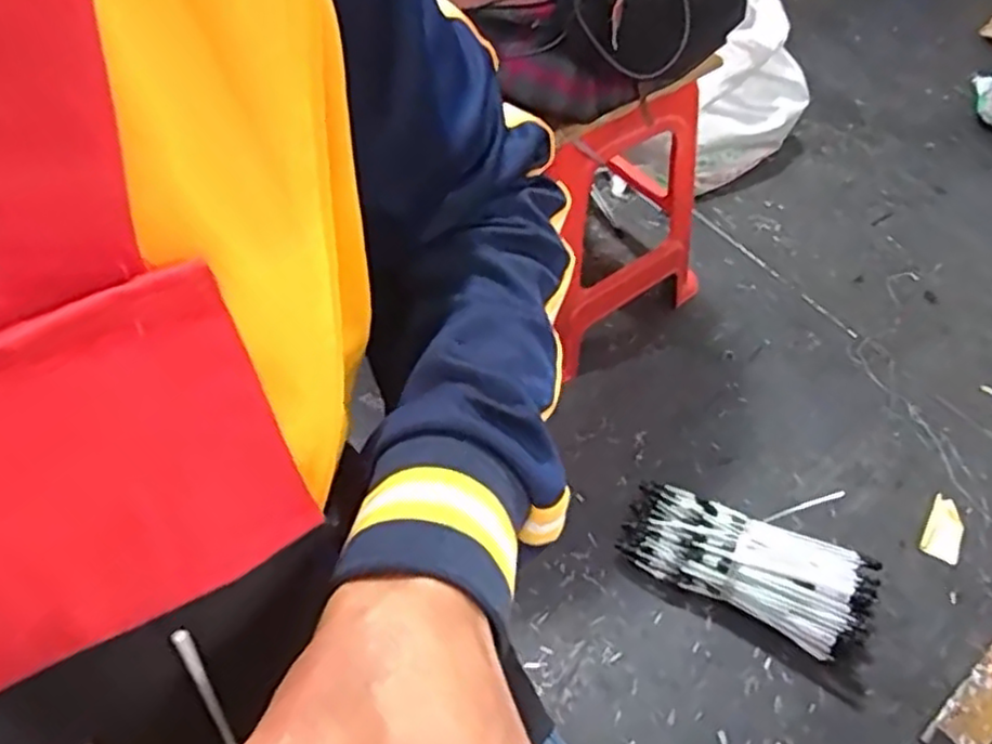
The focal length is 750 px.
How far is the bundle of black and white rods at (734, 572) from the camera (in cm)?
98.1
